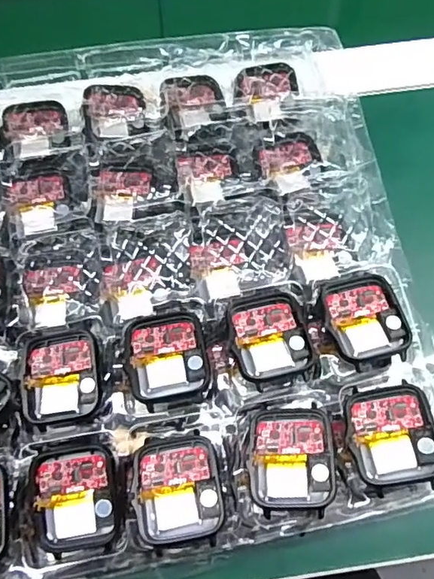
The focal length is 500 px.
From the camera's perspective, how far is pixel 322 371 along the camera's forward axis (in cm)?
23.8

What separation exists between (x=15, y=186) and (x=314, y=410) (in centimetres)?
20.6

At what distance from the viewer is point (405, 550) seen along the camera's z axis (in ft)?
0.84

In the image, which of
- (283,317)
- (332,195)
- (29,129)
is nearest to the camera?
(283,317)

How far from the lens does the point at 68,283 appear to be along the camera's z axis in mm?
270

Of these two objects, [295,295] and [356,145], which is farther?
[356,145]

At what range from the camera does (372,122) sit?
0.36 m

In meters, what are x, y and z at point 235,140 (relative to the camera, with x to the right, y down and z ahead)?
(0.011, -0.086, 0.297)

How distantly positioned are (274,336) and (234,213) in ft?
0.24

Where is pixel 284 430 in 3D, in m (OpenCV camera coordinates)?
(0.031, 0.065, 0.227)

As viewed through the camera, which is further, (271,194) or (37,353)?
(271,194)

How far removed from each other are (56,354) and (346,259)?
157 mm

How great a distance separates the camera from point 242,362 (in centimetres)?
23.8

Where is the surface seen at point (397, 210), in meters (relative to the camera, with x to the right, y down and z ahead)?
(0.120, -0.052, 0.332)

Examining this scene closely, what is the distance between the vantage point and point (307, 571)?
0.841 feet

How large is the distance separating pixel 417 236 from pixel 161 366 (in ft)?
0.63

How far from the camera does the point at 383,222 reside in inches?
10.73

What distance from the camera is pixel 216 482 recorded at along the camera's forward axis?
0.716 feet

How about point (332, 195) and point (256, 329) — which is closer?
point (256, 329)

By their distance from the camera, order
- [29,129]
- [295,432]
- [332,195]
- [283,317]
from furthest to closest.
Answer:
[29,129] > [332,195] > [283,317] > [295,432]

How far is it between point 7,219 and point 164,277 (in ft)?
0.32

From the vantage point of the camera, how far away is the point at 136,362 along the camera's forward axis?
24.0cm

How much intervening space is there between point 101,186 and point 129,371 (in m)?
0.11
